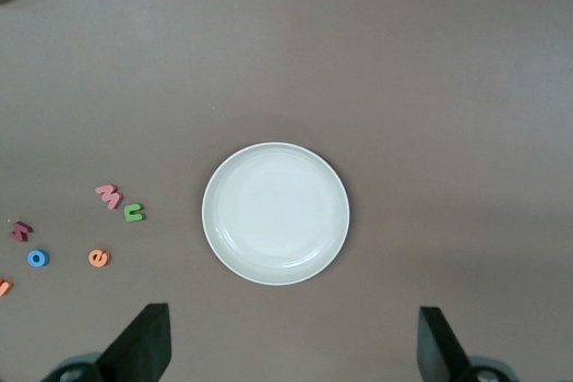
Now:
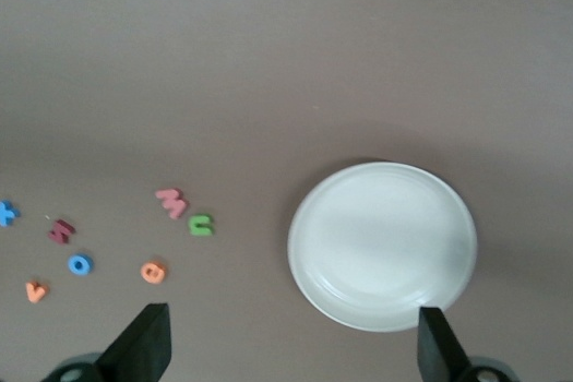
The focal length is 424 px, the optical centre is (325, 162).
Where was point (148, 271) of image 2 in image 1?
[95, 256]
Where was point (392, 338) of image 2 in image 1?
[300, 294]
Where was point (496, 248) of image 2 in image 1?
[370, 206]
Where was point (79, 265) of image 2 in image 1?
[36, 259]
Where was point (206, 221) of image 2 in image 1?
[138, 208]
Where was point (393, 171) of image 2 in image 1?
[276, 151]
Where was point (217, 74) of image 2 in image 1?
[136, 90]
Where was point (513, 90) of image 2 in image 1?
[360, 79]
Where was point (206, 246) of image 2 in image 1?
[140, 230]
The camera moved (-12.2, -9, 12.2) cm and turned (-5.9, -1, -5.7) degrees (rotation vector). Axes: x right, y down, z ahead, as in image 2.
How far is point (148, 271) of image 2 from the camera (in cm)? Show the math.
Match in image 1: (95, 256)
Lens distortion: small
Without the rotation = (95, 256) rotated by (5.9, 1, 5.7) degrees = (102, 188)
Shift in y = 188 − 271 = -83 px
Pixels from centre = 188 − 162 = 26 px
Depth = (focal length × move down − pixels from centre × move ahead) / shift = (424 × (-9) − 26 × 12.2) / (-83) = (-3816 − 317.2) / (-83) = -4133.2 / (-83) = 49.8 cm
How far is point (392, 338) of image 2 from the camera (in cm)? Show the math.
Match in image 1: (300, 294)
Lens distortion: small
Without the rotation = (300, 294) rotated by (5.9, 1, 5.7) degrees = (297, 245)
Shift in x = 297 − 392 = -95 px
Pixels from centre = 297 − 325 = -28 px
Depth = (focal length × move right − pixels from centre × move ahead) / shift = (424 × (-12.2) − (-28) × 12.2) / (-95) = (-5172.8 − (-341.6)) / (-95) = -4831.2 / (-95) = 50.9 cm
